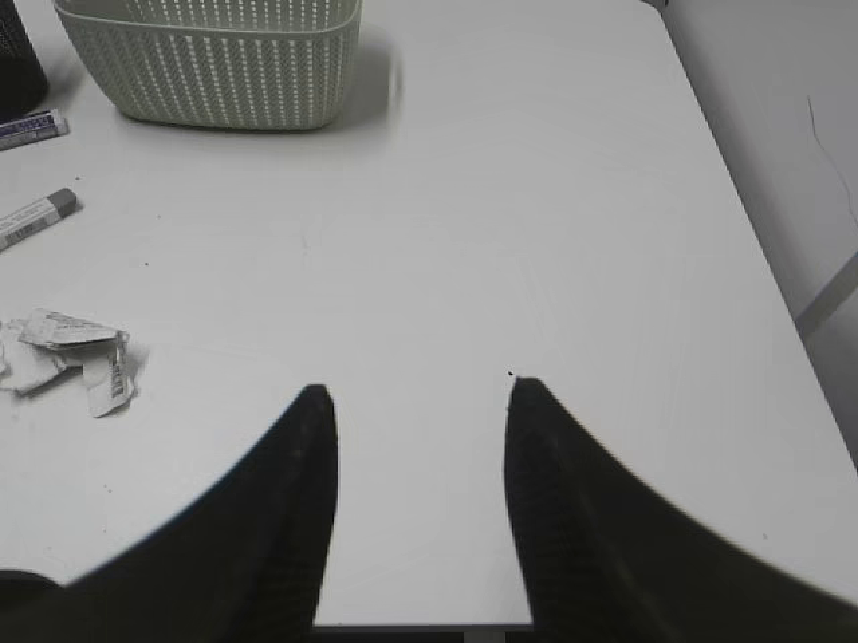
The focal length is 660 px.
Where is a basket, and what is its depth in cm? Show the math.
Position in the image: (213, 60)
Edge pixels: (85, 65), (353, 65)
Apparent size = 353 - 85 = 268 px
Real size ≈ 18.6 cm
Depth = focal length · real size / apparent size = 660 · 18.6 / 268 = 45.8 cm
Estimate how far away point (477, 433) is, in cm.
37.0
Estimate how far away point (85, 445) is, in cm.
35.1
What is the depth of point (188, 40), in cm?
43.6
